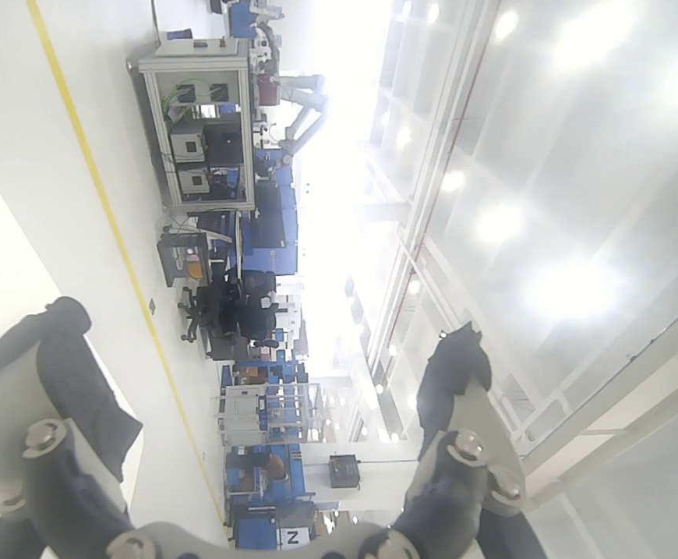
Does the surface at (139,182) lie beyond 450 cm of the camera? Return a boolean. False
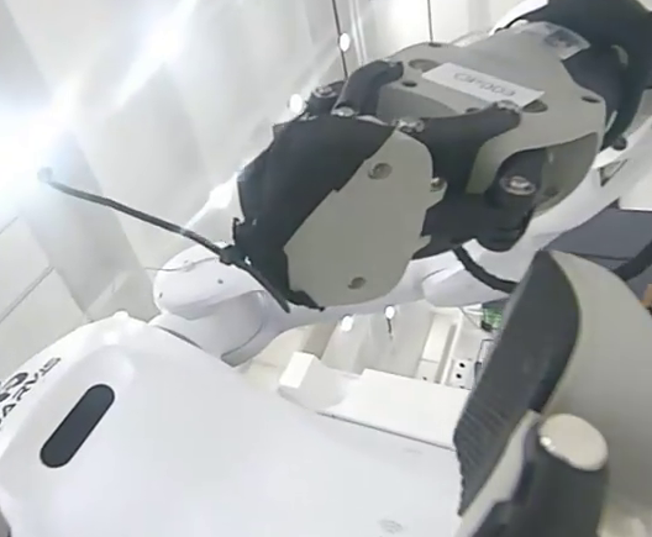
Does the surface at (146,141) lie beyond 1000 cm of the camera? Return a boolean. False
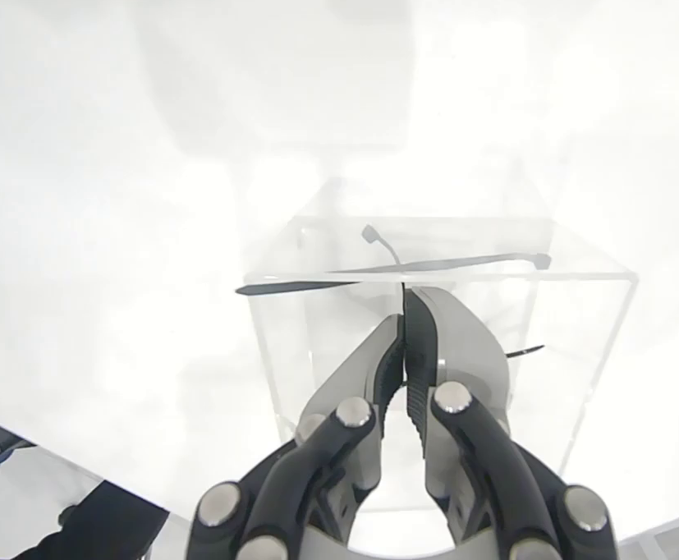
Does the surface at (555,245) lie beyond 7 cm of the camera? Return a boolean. True
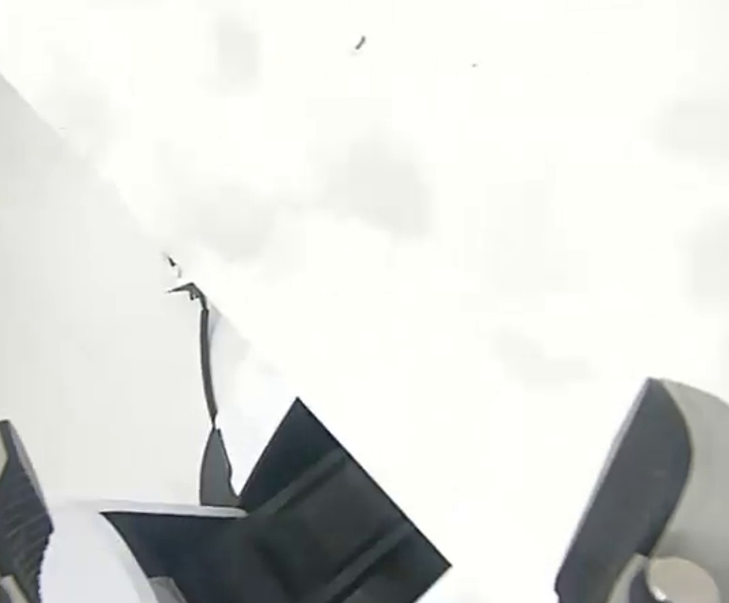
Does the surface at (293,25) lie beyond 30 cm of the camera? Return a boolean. True
